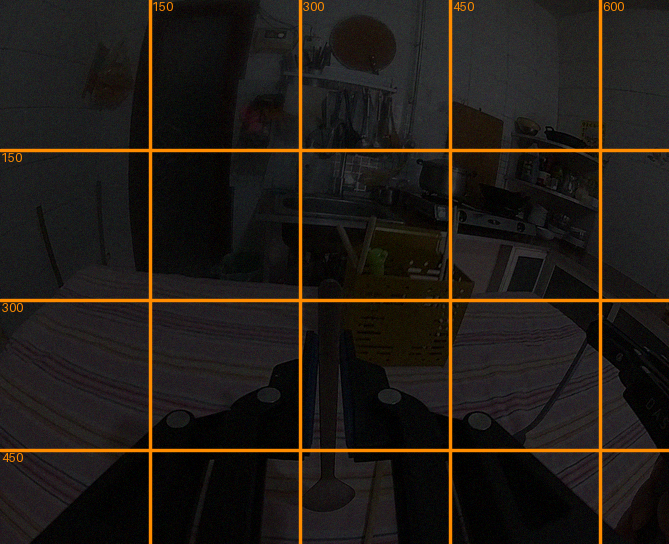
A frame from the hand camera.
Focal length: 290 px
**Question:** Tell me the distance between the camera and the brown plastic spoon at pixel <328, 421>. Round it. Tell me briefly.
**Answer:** 0.1 m, roughly.

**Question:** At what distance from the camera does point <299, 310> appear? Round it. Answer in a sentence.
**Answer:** I'd say 0.5 m.

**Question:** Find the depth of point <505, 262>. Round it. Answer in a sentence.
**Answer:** It's about 1.3 m away.

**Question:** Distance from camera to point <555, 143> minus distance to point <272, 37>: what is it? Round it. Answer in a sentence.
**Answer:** Depth difference is 0.2 m.

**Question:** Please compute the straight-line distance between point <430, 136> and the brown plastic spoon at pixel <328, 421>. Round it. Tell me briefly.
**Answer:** Close to 1.7 m.

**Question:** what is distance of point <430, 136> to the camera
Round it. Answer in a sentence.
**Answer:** I'd say 1.5 m.

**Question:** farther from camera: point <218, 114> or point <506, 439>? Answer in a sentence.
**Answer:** Point <218, 114>, it's more distant.

